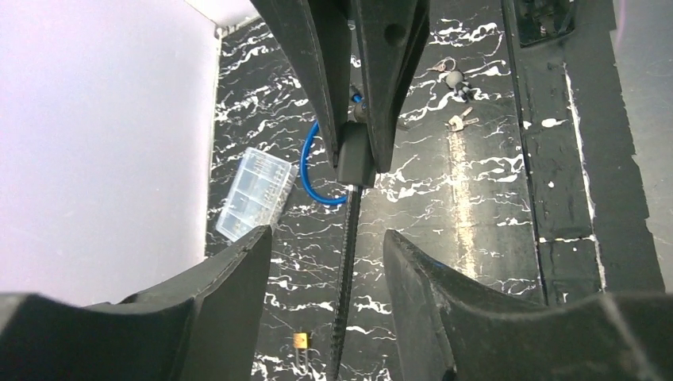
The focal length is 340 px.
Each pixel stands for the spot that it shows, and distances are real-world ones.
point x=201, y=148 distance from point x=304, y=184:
365 mm
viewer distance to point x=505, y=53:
538 mm
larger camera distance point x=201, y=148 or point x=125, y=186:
point x=201, y=148
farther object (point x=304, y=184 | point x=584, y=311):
point x=304, y=184
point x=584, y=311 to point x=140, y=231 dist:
832 mm
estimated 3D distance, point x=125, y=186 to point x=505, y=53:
764 mm
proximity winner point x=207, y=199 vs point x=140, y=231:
point x=140, y=231
